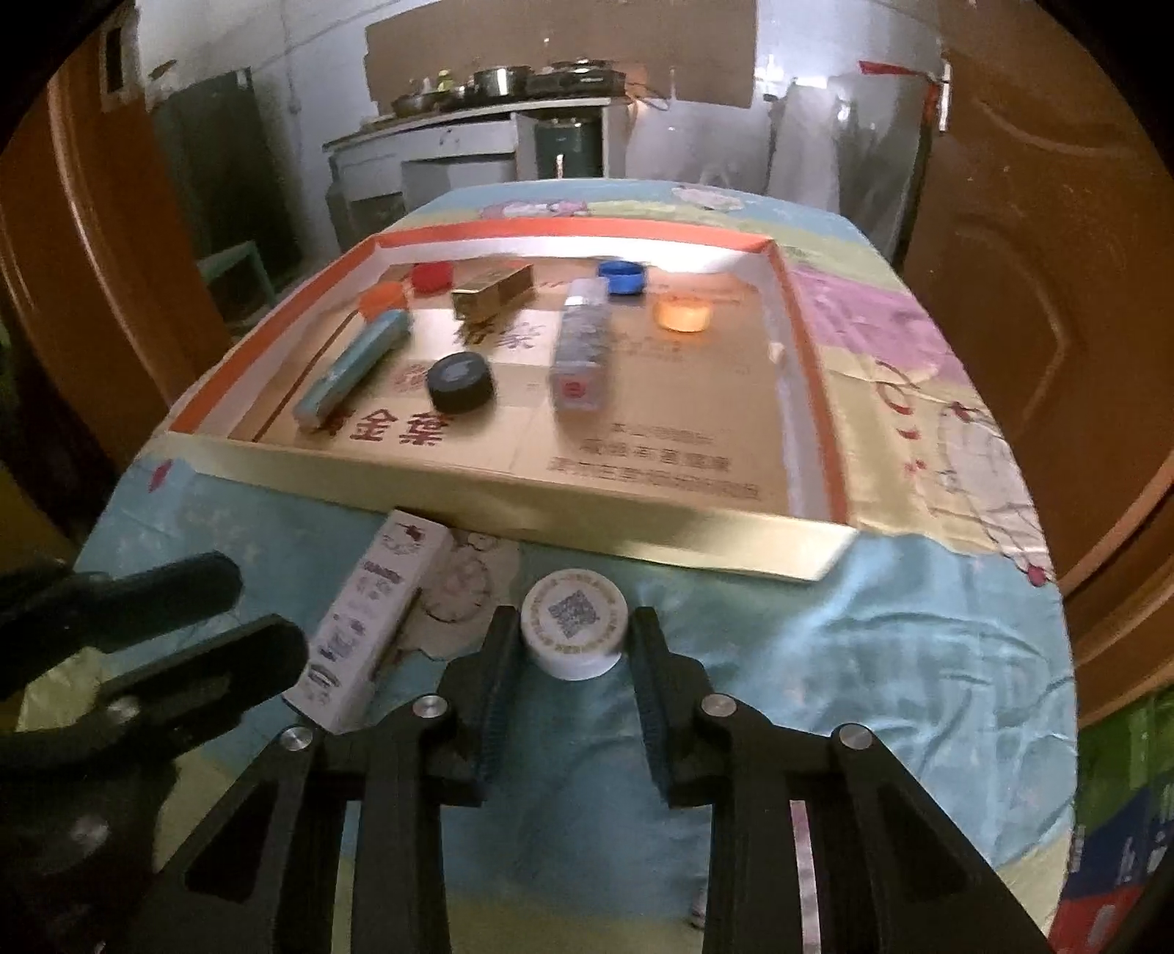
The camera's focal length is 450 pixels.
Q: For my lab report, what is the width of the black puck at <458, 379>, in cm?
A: Around 2.7 centimetres, I'd say.
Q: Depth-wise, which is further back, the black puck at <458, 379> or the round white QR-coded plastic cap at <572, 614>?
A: The black puck is further away.
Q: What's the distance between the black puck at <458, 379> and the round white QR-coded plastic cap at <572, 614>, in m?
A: They're about 0.116 metres apart.
